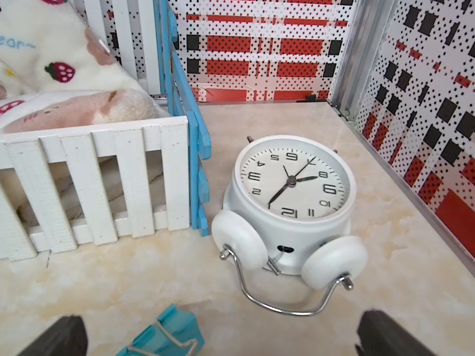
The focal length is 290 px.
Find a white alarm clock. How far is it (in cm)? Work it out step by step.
Location: (281, 225)
Endpoints: (214, 238), (350, 216)
Size in pixels = sqrt((350 - 214)^2 + (238 - 216)^2) = 138 px
Actual size: about 10.4 cm
Depth = focal length * actual size / size in pixels = 290 * 10.4 / 138 = 21.9 cm
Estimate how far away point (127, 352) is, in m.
0.18
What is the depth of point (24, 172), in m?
0.19
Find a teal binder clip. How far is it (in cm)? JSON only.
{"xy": [161, 351], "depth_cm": 17.1}
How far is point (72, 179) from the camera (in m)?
0.21
